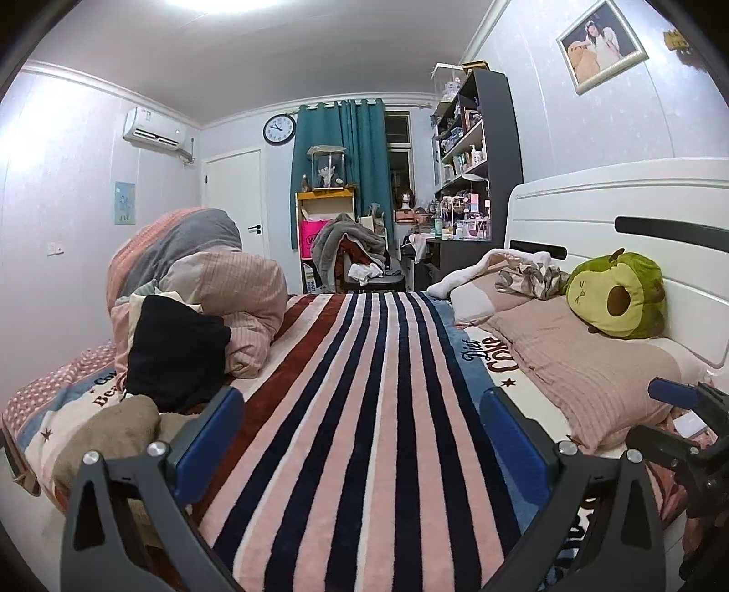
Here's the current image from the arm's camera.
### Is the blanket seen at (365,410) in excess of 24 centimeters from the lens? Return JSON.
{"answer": true}

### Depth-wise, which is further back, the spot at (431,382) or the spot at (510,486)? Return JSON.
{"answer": "spot at (431,382)"}

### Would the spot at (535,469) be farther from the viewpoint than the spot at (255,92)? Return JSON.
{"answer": false}

